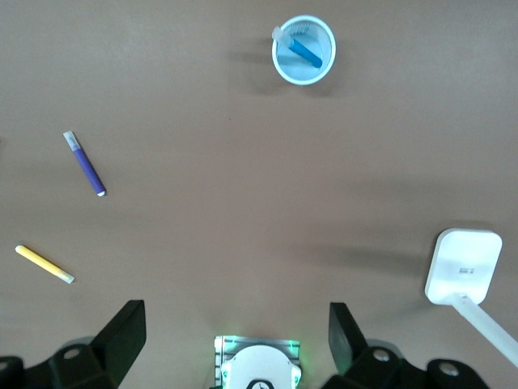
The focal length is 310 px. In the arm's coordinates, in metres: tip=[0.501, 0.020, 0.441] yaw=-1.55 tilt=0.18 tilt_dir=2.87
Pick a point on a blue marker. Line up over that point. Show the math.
Blue marker: pixel (279, 36)
Going straight down, the gripper lands at: (264, 160)
Offset right in the image ~ 0.025 m
Offset up in the image ~ 0.195 m
Image right, in the arm's axes = (cos(yaw), sin(yaw)) = (cos(-1.55), sin(-1.55)) = (0.021, -1.000)
Image up, in the arm's axes = (-sin(yaw), cos(yaw)) = (1.000, 0.021)
Move = offset right * image right + offset up * image up = 0.025 * (0.021, -1.000) + 0.195 * (1.000, 0.021) = (0.196, -0.021) m
Goal = tip + move = (0.501, 0.020) + (0.196, -0.021) = (0.697, -0.001) m
Distance to move = sqrt(0.196**2 + (-0.021)**2) = 0.197 m
Lined up before moving (within 0.02 m)? 0.197 >= 0.02, so no
